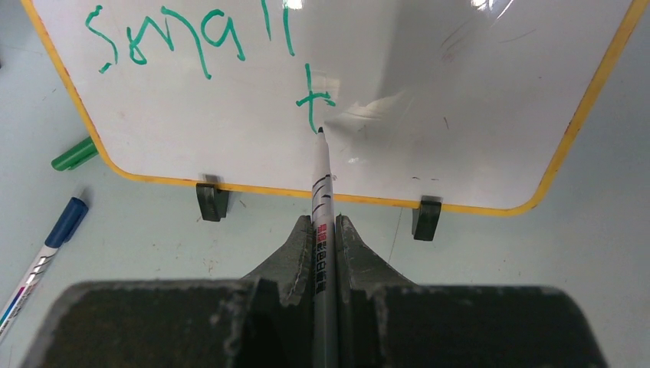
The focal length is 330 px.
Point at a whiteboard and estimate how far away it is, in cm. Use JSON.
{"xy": [452, 82], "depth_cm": 16.8}
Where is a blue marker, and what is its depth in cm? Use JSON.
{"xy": [75, 210], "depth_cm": 26.0}
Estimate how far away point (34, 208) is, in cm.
27.4
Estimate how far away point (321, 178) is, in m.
0.15
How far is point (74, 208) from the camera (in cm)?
26.0
